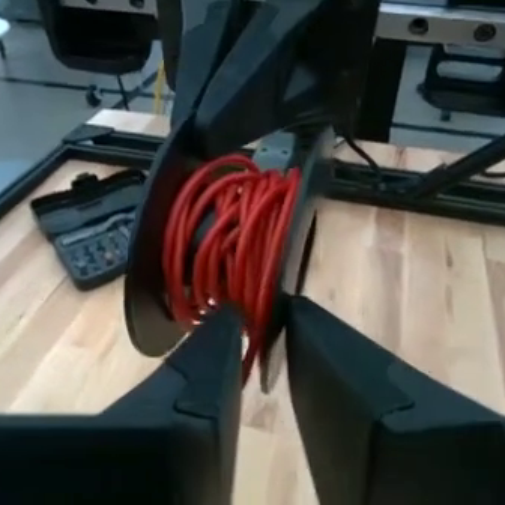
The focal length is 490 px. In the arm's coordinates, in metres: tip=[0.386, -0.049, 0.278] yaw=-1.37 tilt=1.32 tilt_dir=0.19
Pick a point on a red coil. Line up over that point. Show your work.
Red coil: at (233, 191)
Where the gripper would land: (261, 324)
Gap right in the picture ~ -0.006 m
Gap up in the picture ~ 0.025 m
Picture right, in the arm's axes = (cos(yaw), sin(yaw)) = (cos(-1.37), sin(-1.37)) = (0.199, -0.980)
Picture up, in the arm's axes = (-sin(yaw), cos(yaw)) = (0.980, 0.199)
Move = gap right * picture right + gap up * picture up = -0.006 * (0.199, -0.980) + 0.025 * (0.980, 0.199) = (0.023, 0.011) m
New position = tip + move = (0.386, -0.049) + (0.023, 0.011) = (0.409, -0.038) m
Length of the move = sqrt(0.023**2 + 0.011**2) = 0.025 m
Lined up to begin with (within 0.02 m)? 0.025 >= 0.02, so no
